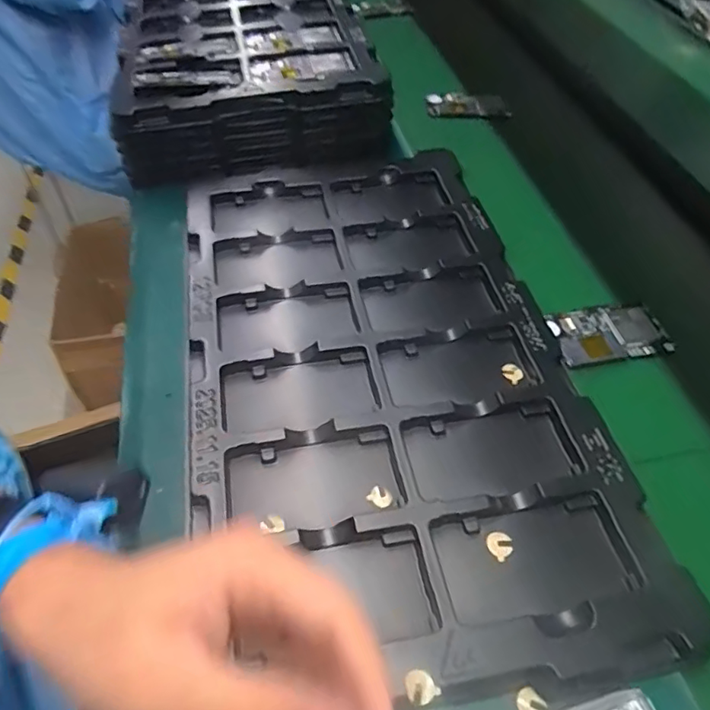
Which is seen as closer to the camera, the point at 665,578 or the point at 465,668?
the point at 465,668

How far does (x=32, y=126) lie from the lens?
105.8cm

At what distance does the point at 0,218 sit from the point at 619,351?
1.551 m

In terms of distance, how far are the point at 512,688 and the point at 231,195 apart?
0.534 meters

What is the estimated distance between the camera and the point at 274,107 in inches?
24.64

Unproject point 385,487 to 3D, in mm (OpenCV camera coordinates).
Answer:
(23, 102, 429)

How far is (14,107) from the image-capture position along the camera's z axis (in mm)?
1037

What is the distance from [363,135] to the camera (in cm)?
67.2

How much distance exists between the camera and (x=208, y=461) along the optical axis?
0.421 metres

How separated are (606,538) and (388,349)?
22.5 centimetres

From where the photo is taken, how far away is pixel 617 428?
519 mm

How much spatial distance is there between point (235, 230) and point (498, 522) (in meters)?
0.390

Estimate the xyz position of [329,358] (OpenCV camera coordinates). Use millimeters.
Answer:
(-23, 3, 498)

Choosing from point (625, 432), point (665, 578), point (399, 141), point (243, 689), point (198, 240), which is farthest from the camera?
point (399, 141)

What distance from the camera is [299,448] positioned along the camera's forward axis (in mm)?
441

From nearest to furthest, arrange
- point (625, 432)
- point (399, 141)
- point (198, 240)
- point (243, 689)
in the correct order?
point (243, 689) < point (625, 432) < point (198, 240) < point (399, 141)

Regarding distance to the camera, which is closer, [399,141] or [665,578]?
[665,578]

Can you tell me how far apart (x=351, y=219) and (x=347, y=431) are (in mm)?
269

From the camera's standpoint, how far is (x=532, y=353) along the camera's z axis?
0.502 meters

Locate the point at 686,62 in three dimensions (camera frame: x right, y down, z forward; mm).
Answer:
(611, -540, 1006)

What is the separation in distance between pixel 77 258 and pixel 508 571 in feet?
4.242

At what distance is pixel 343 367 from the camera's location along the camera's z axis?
1.612ft

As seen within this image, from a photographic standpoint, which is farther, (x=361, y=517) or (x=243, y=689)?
(x=361, y=517)
